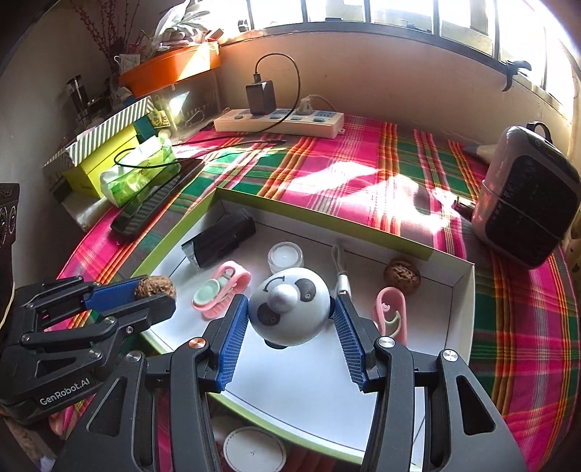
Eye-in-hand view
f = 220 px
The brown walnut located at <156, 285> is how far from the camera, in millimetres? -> 128 millimetres
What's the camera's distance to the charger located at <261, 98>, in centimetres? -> 34.4 centimetres
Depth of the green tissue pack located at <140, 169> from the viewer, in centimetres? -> 28.4 centimetres
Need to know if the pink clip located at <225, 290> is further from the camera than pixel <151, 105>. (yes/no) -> No
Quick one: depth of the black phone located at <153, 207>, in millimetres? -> 250 millimetres
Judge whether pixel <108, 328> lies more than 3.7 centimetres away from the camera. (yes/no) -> Yes
